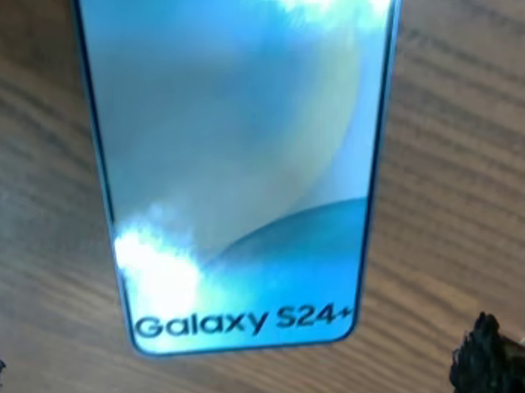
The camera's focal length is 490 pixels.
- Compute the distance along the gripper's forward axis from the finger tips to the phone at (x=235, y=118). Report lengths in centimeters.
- 4.8 cm
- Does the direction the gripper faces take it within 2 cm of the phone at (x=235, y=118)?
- No
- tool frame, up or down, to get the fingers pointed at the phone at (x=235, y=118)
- Up
